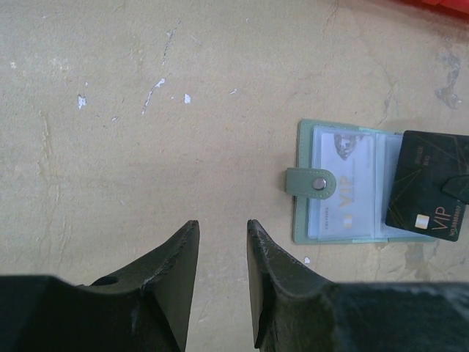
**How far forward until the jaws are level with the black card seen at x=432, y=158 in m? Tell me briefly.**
About 0.088m, forward only.

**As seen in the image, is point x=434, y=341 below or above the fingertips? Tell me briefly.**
Point x=434, y=341 appears below the fingertips in the image.

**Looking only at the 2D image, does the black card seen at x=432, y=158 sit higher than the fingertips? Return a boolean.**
True.

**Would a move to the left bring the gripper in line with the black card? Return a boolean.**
false

